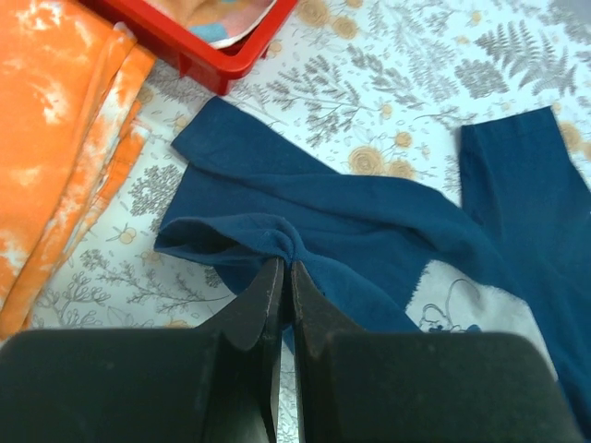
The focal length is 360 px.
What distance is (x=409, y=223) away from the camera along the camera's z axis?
14.49 inches

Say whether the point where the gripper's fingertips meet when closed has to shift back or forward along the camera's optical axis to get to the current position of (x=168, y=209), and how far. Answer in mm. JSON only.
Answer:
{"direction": "forward", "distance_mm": 177}

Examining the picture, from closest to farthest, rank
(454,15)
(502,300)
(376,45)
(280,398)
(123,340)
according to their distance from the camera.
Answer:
(123,340), (280,398), (502,300), (376,45), (454,15)

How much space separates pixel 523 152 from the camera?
1.405ft

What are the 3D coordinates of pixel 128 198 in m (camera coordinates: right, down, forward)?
(-0.143, -0.023, 0.322)

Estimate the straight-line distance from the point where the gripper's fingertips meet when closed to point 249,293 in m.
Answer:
0.047

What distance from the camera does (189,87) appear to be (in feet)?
1.154

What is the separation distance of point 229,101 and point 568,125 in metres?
0.430

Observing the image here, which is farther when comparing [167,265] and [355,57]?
[355,57]

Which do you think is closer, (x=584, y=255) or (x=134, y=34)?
(x=134, y=34)

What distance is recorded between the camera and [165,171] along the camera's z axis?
0.334 meters

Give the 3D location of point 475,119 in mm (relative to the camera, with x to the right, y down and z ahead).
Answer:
(221, -125, 425)

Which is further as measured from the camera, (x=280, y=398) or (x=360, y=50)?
(x=360, y=50)

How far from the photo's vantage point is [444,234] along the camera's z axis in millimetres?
366

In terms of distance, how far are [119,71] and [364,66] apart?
0.252 m

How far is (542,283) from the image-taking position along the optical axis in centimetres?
40.4

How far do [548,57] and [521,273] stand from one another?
29.4 cm

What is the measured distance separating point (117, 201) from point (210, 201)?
8.1 cm

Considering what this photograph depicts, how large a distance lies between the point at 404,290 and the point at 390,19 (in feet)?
1.021

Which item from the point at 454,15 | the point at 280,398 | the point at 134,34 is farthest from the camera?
the point at 454,15

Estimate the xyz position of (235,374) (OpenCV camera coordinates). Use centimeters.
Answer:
(-0.6, 1.8, 4.3)

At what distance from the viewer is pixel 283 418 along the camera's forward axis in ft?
1.056

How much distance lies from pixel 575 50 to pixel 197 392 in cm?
65.1

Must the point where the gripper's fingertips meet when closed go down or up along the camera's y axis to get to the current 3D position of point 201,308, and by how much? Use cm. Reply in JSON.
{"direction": "down", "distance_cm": 5.7}

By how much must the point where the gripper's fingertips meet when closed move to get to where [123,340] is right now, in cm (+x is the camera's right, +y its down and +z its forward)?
(-1.4, -0.7, -11.6)

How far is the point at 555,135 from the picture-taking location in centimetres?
44.7

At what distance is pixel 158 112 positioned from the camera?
0.341m
